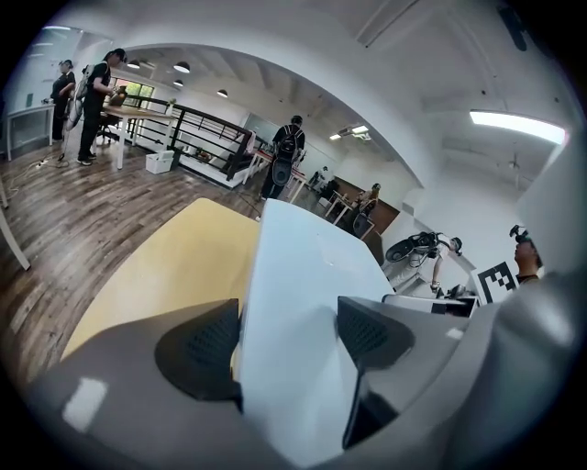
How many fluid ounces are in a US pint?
16 US fluid ounces.

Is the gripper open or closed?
Open, at least partly.

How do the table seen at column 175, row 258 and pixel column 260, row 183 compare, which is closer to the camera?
table seen at column 175, row 258

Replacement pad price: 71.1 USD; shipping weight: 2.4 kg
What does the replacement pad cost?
The replacement pad costs 71.1 USD.

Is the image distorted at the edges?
Yes, fisheye distortion with dark corners.

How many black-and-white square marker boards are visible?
There is one black-and-white marker board.

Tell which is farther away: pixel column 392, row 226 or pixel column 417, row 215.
pixel column 392, row 226

